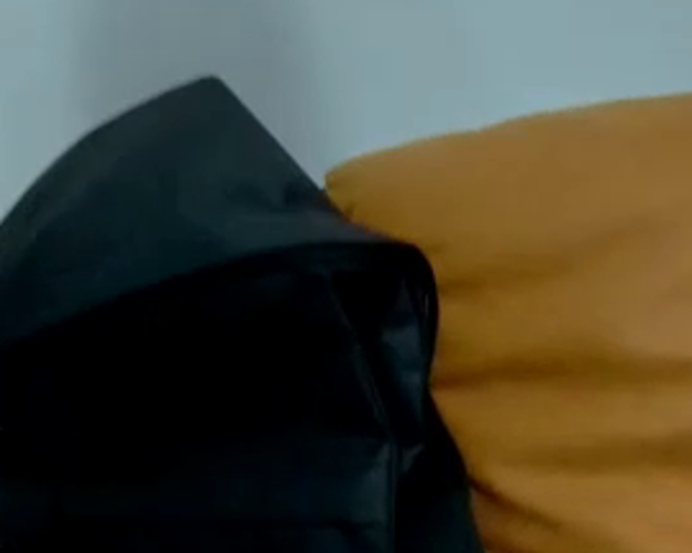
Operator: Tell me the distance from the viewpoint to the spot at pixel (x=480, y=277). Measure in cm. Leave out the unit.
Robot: 14.7
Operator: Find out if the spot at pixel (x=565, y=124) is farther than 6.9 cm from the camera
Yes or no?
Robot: yes
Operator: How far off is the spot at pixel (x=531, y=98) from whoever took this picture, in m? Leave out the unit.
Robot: 0.262
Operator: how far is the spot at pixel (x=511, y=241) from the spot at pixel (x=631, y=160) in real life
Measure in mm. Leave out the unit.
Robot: 63
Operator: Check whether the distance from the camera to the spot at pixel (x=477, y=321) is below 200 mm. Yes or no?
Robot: yes
